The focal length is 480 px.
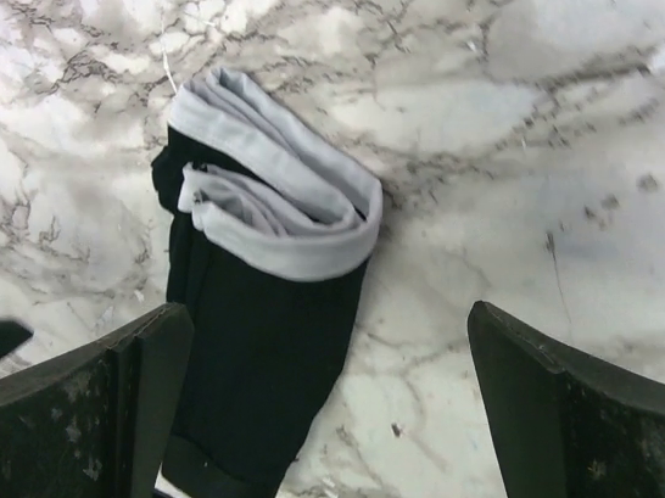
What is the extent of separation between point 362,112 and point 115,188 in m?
0.157

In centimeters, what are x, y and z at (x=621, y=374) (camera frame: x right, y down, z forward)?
(5.3, 2.3, 8.5)

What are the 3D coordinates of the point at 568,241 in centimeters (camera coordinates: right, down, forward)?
(8.4, -0.3, 16.6)

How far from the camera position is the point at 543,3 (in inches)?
5.70

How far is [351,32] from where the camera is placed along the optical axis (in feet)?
0.577

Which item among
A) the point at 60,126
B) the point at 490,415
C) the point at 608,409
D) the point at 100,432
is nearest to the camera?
the point at 608,409

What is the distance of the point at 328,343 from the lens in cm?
21.6

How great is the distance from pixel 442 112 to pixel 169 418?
0.438 feet

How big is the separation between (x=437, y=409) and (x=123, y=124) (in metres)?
0.211

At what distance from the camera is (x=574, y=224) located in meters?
0.163

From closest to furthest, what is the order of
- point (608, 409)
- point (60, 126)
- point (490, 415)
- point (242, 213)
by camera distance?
1. point (608, 409)
2. point (490, 415)
3. point (242, 213)
4. point (60, 126)

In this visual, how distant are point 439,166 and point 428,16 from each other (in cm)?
5.2

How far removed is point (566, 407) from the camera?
80 millimetres

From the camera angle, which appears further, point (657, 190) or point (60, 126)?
point (60, 126)

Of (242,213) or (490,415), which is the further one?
(242,213)

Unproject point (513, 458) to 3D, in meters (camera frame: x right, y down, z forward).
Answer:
(0.042, 0.048, 0.108)

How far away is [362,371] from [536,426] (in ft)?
0.466

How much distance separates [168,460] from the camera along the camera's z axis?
10.66 inches

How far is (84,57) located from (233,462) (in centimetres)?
22.4

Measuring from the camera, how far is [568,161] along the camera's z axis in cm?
15.7

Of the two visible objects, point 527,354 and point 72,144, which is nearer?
point 527,354

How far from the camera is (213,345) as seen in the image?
0.237 metres

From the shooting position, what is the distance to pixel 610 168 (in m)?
0.152
